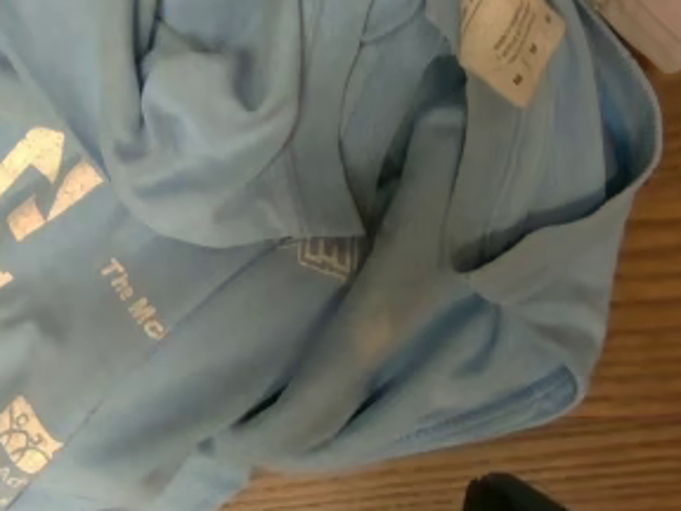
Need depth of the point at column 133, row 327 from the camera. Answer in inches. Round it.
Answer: 11 in
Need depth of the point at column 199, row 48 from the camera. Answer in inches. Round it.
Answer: 10 in
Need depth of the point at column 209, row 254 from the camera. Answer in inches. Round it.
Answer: 10 in
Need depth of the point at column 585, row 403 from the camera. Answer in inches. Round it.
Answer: 11 in
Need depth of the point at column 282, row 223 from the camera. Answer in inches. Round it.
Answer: 10 in
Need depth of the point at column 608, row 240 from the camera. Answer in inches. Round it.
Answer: 9 in
